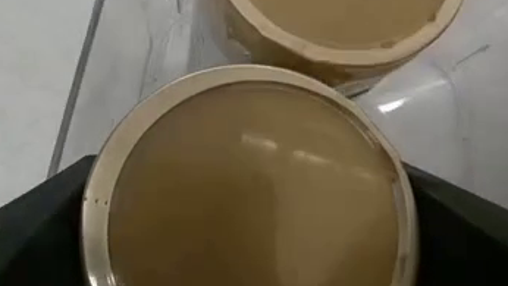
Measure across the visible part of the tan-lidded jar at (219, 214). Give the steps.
Actual size ≈ 5.7 cm
Edge pixels: (82, 214), (416, 214)
Apparent size = 416 - 82 = 334 px
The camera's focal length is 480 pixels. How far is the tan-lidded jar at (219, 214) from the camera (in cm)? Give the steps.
Distance from the camera = focal length · actual size / apparent size = 480 · 5.7 / 334 = 8.2 cm
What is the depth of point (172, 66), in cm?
22.2
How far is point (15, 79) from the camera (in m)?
0.21
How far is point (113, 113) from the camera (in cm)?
21.4
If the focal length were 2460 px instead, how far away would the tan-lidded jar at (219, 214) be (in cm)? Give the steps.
Distance from the camera = focal length · actual size / apparent size = 2460 · 5.7 / 334 = 42.0 cm
